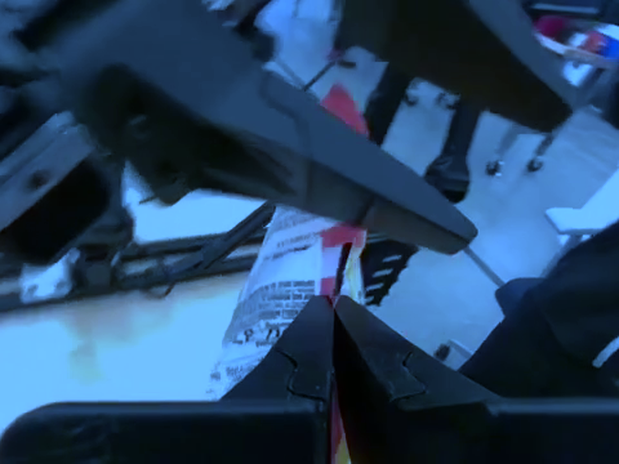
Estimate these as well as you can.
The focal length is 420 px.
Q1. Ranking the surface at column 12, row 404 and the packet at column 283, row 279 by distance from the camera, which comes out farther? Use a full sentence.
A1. Of the surface at column 12, row 404 and the packet at column 283, row 279, the more remote from the camera is the surface at column 12, row 404.

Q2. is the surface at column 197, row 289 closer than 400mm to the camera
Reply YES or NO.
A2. NO

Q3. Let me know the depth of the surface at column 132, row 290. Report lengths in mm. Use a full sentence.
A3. The distance from the camera to the surface at column 132, row 290 is 555mm.

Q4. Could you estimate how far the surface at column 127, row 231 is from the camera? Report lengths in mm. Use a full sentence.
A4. Looking through the camera, the surface at column 127, row 231 is about 510mm away.

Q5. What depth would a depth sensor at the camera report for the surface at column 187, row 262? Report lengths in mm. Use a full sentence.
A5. The camera is separated from the surface at column 187, row 262 by 588mm.

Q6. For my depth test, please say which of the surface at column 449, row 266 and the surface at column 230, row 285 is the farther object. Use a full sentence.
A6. From the camera's viewpoint, the farther of the surface at column 449, row 266 and the surface at column 230, row 285 is the surface at column 449, row 266.

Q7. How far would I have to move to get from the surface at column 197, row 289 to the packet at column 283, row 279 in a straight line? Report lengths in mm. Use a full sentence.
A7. A string stretched from the surface at column 197, row 289 to the packet at column 283, row 279 would measure 514mm.

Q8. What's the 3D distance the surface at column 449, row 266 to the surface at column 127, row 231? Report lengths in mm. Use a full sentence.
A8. The direct distance between the surface at column 449, row 266 and the surface at column 127, row 231 works out to 2089mm.

